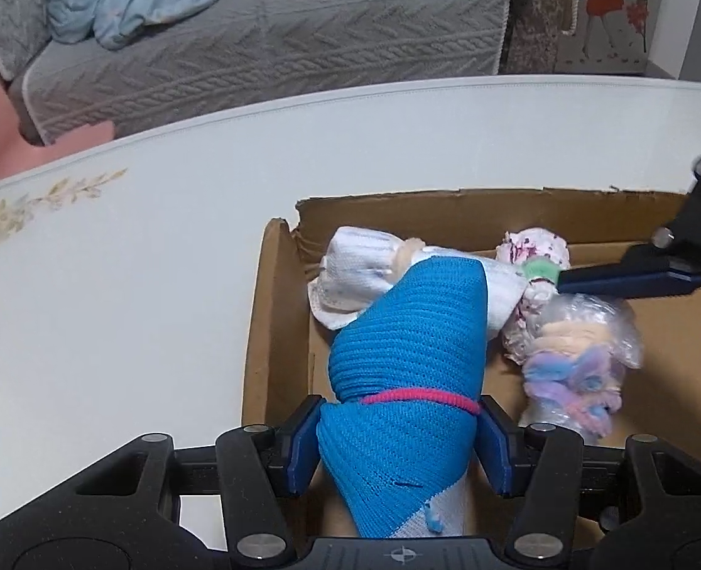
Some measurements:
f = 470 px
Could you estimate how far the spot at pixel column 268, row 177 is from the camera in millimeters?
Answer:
306mm
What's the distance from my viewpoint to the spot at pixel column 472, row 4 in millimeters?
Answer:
897mm
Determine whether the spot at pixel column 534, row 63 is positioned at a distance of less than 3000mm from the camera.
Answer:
Yes
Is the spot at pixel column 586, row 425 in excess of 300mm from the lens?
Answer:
No
